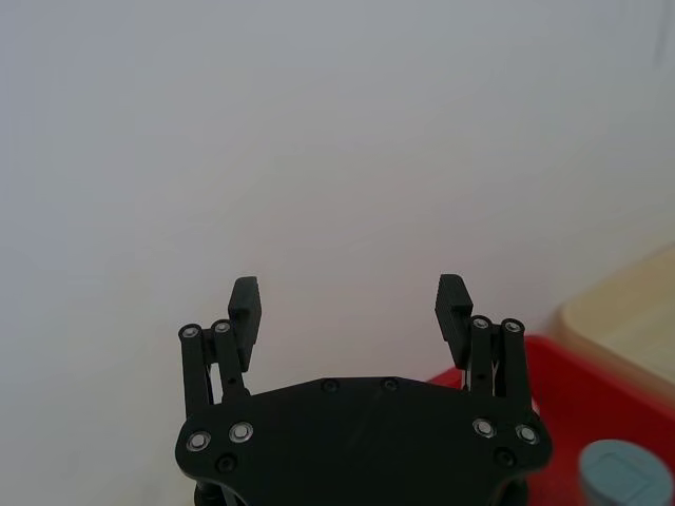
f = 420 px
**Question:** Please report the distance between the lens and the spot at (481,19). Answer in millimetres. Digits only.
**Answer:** 336

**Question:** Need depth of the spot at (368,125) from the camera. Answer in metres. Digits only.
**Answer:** 0.310

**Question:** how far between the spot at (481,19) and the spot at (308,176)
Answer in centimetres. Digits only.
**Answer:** 19.9

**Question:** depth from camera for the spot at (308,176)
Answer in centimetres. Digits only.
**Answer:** 29.6

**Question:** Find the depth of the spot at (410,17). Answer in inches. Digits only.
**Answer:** 12.1

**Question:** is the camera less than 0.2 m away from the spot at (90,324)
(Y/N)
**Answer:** N

